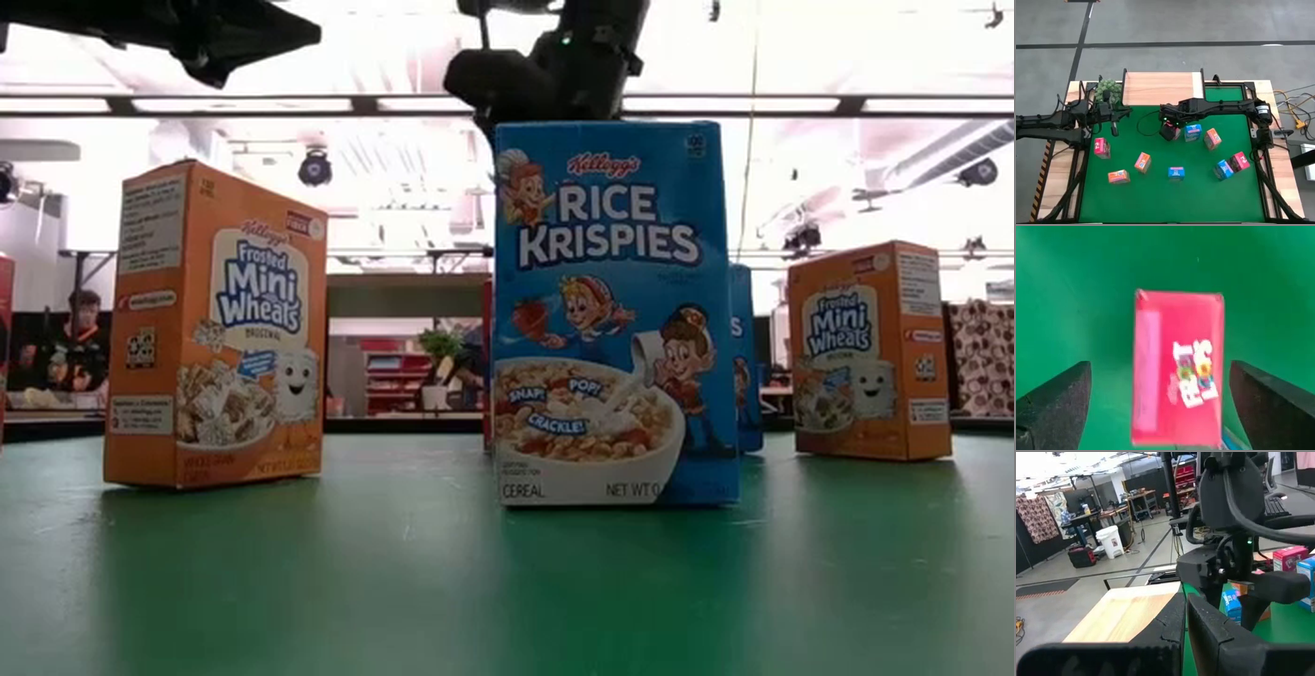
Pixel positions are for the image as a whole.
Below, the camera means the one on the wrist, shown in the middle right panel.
The sideways correction needed to align the end effector with the pink-red box located at [1177, 368] is 6 mm right.
